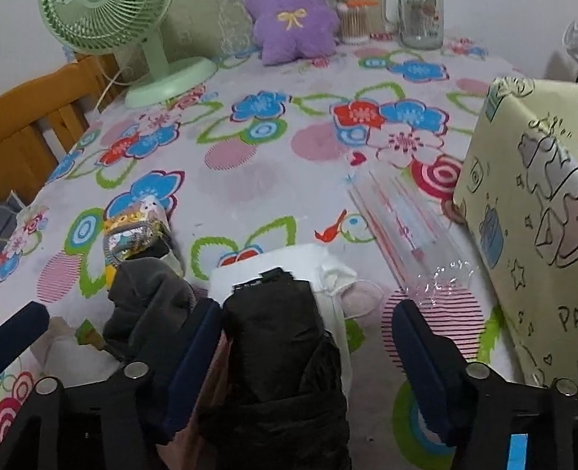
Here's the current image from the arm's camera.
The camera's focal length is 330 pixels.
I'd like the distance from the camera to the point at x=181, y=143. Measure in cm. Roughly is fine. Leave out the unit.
34
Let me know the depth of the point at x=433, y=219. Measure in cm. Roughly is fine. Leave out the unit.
18
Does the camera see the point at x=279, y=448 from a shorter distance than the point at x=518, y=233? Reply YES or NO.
YES.
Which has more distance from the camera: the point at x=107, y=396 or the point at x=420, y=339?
point at x=420, y=339
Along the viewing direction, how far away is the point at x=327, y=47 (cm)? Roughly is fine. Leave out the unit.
45
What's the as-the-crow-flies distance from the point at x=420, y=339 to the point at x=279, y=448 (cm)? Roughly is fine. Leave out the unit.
6
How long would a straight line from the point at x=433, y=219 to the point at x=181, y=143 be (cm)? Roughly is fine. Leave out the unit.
28
